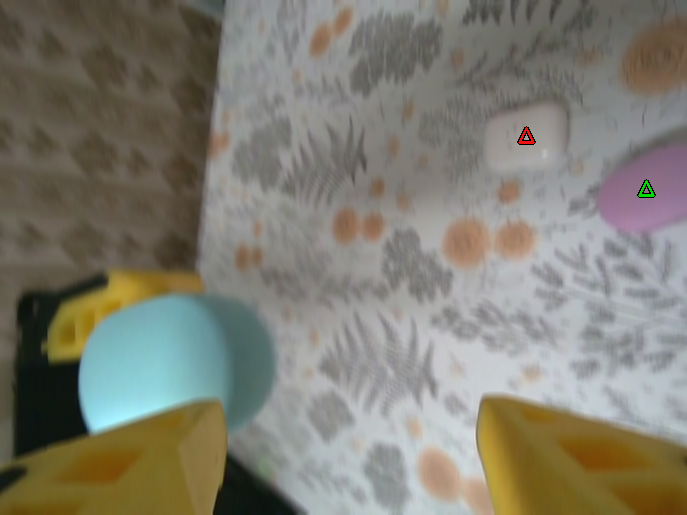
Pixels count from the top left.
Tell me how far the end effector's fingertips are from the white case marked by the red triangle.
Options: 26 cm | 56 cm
26 cm
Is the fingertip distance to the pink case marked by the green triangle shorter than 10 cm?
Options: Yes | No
No
